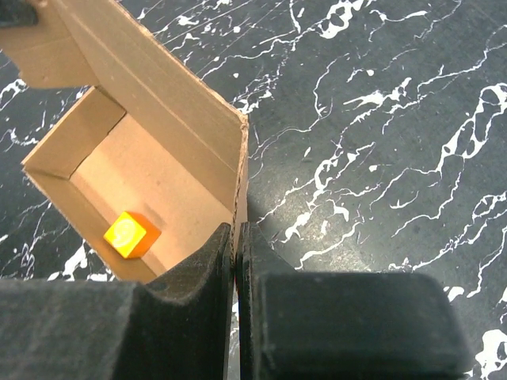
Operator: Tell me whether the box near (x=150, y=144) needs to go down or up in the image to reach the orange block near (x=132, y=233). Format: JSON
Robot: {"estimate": "down"}
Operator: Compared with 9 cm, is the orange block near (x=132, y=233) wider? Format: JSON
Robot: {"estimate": false}
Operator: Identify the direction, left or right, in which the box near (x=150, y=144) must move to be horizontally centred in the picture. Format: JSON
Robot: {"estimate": "right"}
